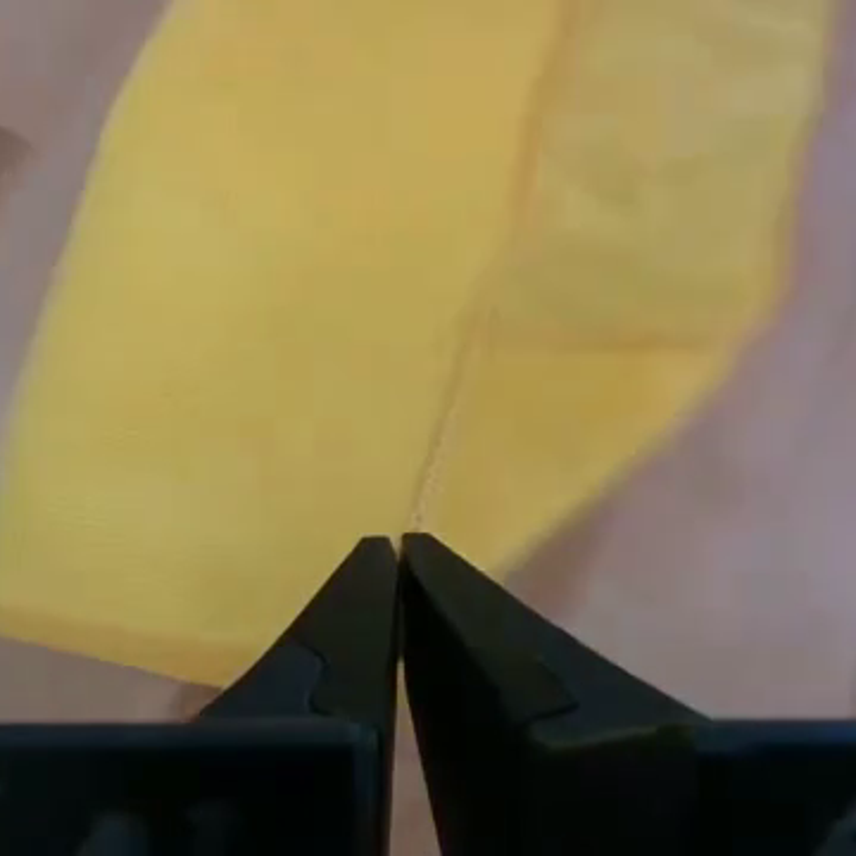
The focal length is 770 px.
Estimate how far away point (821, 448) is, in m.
0.22
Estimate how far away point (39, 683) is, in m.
0.17
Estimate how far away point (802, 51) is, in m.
0.25
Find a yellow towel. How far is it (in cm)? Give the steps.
Location: (422, 274)
Endpoints: (71, 238), (710, 387)
Size in pixels = √((710 − 71)² + (387 − 238)²) = 656 px
Real size ≈ 17.9 cm
Distance = focal length × real size / size in pixels = 770 × 17.9 / 656 = 21.0 cm
